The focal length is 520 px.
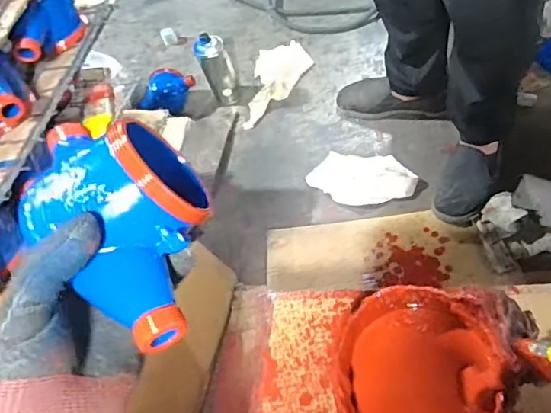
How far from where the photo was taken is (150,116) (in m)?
0.86

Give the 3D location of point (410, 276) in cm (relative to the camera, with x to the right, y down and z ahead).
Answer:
(24.0, 12.3, 89.9)

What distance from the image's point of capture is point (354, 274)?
0.91 meters

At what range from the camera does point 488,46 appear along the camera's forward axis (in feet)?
2.16

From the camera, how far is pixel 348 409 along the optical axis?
51.9cm

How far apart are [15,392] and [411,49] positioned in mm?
844

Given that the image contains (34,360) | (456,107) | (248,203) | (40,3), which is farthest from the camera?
(248,203)

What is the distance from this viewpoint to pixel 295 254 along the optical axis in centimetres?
96.6

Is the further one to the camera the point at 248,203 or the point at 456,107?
the point at 248,203

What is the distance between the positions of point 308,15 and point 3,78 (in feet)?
3.15

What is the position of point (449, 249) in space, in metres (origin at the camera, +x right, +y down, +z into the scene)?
(0.316, 0.079, 0.906)

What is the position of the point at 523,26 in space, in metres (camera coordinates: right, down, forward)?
(0.350, -0.254, 0.655)

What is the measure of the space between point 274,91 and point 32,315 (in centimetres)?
101.0

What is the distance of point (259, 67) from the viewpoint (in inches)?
50.94

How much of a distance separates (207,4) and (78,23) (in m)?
0.88

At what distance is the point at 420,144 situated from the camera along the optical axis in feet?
3.48

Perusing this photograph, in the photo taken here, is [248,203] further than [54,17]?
Yes

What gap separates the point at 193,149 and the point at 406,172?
474 millimetres

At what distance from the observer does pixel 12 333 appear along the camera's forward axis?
0.941 feet

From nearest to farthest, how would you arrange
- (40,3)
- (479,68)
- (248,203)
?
(40,3) < (479,68) < (248,203)

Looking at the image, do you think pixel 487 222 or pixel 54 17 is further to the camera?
pixel 487 222

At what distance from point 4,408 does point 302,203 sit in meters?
0.81

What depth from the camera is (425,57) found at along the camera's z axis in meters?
0.92
